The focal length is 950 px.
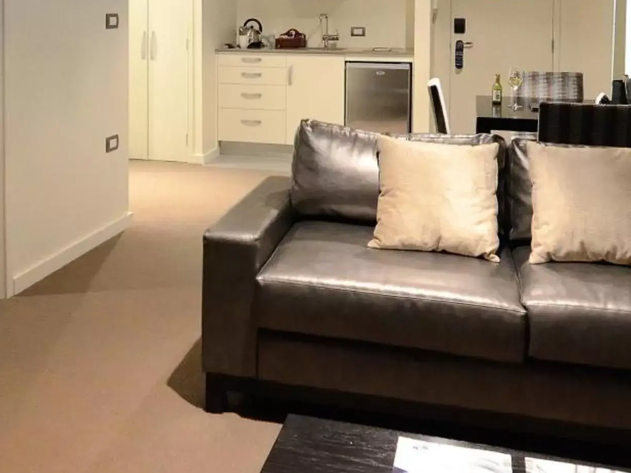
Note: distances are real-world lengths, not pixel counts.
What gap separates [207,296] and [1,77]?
1811 mm

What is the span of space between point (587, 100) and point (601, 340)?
158 inches

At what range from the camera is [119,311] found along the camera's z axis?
4.10 meters

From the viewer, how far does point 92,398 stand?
316 centimetres

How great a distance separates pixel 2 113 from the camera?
4.16 metres

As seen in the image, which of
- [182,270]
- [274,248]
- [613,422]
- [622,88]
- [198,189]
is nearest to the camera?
[613,422]

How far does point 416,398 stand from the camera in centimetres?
281

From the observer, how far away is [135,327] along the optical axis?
12.8 feet

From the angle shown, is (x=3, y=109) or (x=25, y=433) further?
(x=3, y=109)

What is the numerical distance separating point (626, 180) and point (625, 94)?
279cm

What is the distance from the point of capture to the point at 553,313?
2.65 metres

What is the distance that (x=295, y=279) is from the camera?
2.86 m

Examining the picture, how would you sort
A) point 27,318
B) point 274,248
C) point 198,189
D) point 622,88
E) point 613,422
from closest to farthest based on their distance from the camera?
point 613,422
point 274,248
point 27,318
point 622,88
point 198,189

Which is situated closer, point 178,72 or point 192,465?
point 192,465

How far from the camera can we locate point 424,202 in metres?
3.18

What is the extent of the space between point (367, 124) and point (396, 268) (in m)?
5.16

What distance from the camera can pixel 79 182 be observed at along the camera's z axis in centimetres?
502

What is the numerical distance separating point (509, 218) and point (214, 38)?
525 cm

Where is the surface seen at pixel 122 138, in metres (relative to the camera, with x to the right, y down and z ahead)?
(-1.14, -0.58, 5.58)

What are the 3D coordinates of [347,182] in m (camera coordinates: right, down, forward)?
(0.11, -0.19, 3.43)

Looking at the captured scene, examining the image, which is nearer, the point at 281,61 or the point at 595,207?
the point at 595,207

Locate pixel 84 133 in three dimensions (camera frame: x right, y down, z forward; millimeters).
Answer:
(-1235, -550, 5026)

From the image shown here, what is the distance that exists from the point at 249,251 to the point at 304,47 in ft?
18.8
